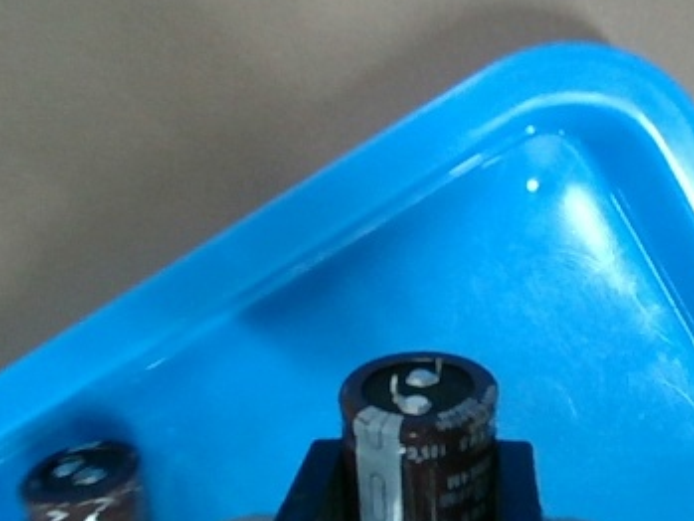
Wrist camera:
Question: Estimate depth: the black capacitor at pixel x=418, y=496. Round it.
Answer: It's roughly 5 in from the lens.

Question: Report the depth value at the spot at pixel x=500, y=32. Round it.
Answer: Close to 8 in.

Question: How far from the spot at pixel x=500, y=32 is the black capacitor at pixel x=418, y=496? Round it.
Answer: About 5 in, straight-line.

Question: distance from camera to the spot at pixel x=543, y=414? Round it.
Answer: 9 in from the camera.

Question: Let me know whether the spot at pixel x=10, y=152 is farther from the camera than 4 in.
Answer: yep

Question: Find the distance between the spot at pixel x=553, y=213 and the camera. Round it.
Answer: 8 in or so.

